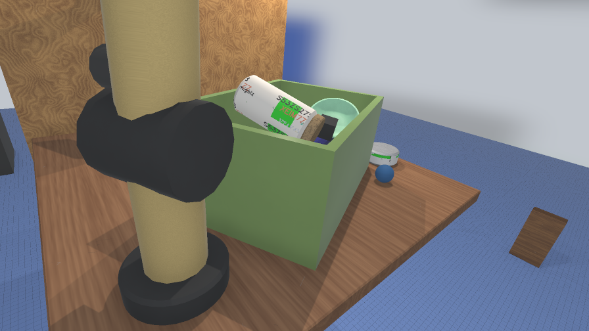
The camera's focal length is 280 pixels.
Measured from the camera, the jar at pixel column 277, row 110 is 0.431 m away.
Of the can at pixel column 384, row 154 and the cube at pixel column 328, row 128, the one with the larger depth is the can.
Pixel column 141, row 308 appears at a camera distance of 0.270 m.
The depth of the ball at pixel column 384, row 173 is 0.588 m.
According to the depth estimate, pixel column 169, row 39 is 0.199 m from the camera.
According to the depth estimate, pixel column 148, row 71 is 0.201 m from the camera.
